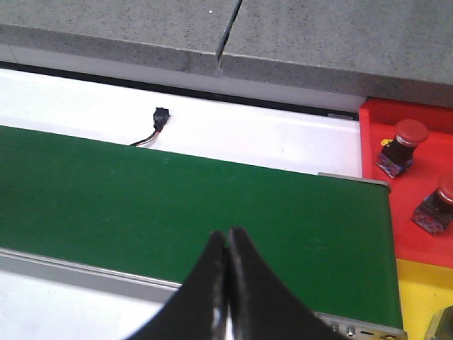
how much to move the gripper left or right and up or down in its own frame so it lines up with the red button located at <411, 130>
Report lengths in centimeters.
right by 21.9 and down by 4.2
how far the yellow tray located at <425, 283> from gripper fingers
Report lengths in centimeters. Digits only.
35.3
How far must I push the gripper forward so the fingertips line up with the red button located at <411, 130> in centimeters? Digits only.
31.1
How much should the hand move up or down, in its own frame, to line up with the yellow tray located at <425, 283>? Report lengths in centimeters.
down by 18.5
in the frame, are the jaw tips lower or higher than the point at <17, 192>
lower
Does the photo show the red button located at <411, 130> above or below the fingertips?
above
